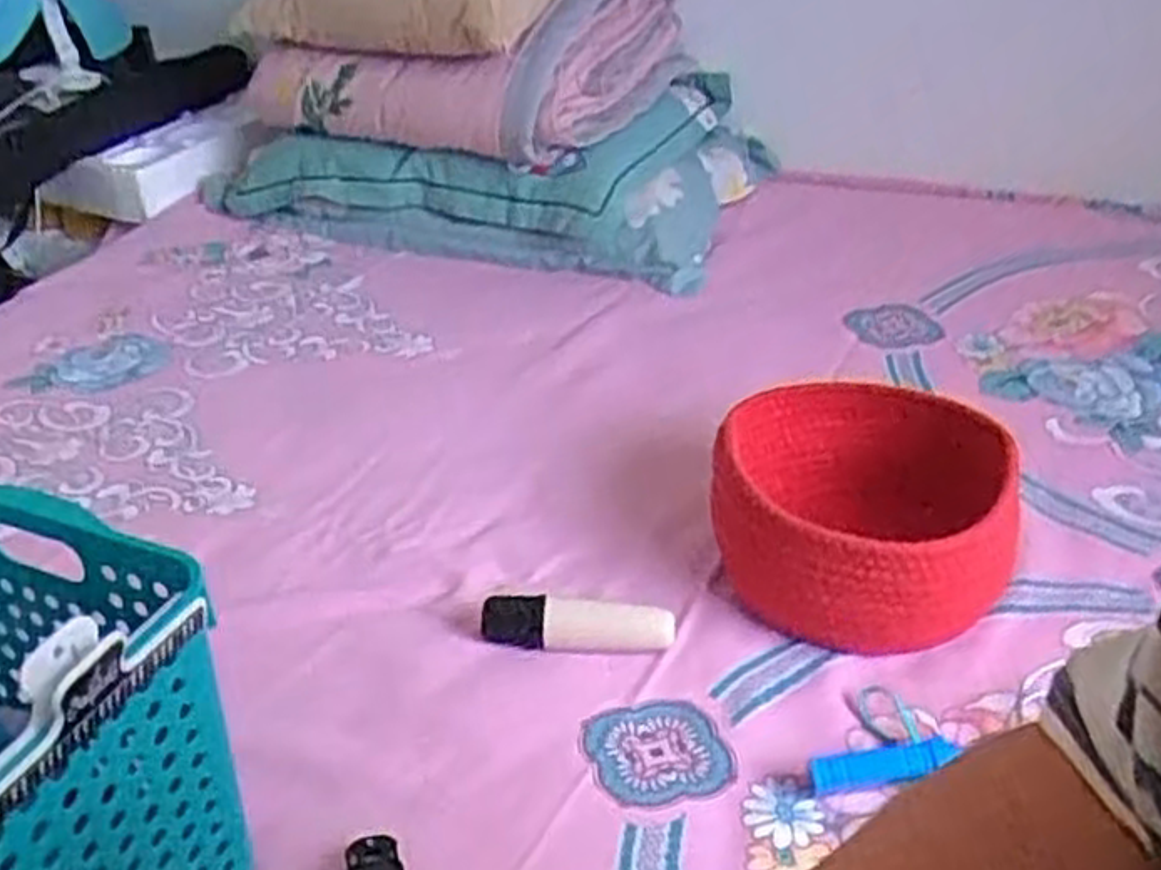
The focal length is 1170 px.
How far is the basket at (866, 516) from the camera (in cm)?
83.2
